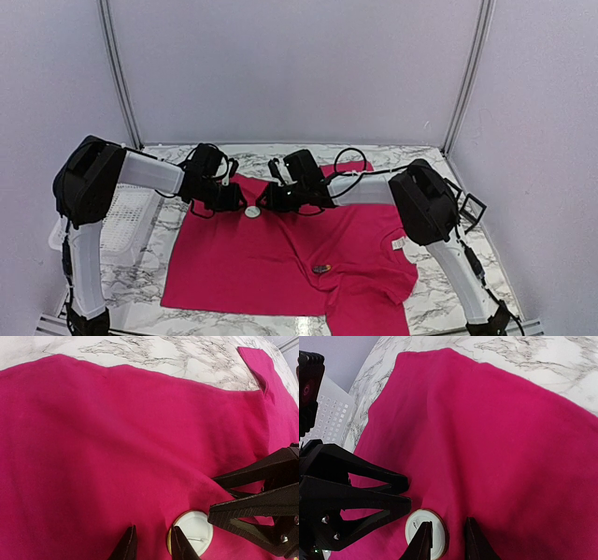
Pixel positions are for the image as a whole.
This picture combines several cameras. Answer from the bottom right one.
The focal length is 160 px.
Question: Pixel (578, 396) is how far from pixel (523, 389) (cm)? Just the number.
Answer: 3.9

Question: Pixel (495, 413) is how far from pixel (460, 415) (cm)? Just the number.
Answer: 2.8

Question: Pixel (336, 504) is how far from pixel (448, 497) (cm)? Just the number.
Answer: 7.4

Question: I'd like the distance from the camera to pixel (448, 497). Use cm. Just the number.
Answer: 10.3

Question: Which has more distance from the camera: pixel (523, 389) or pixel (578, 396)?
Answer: pixel (523, 389)

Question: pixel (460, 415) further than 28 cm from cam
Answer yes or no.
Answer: no

